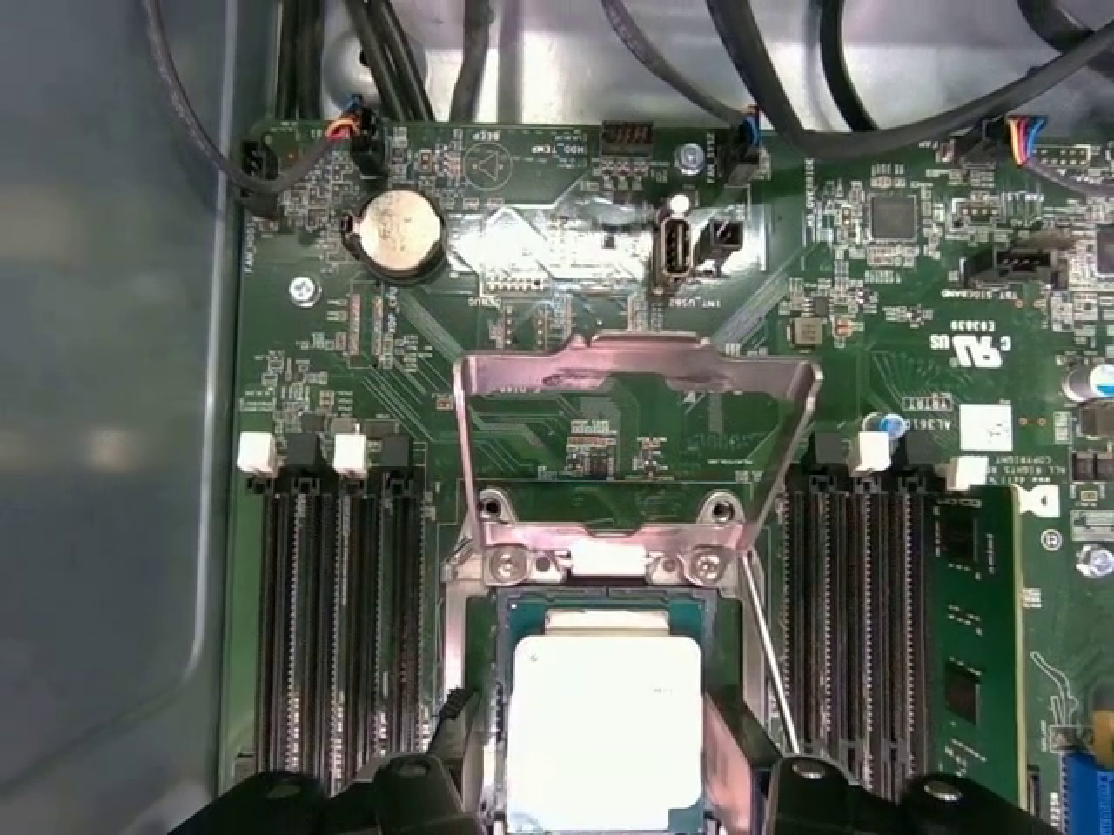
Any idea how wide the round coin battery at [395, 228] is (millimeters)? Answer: 22 millimeters
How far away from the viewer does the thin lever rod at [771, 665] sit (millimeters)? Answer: 163 millimeters
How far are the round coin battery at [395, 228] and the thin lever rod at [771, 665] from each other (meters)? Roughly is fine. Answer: 0.14 meters
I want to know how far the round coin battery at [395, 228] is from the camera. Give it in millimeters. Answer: 165 millimeters
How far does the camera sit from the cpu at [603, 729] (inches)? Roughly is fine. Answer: 6 inches
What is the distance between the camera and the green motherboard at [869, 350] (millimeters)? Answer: 171 millimeters
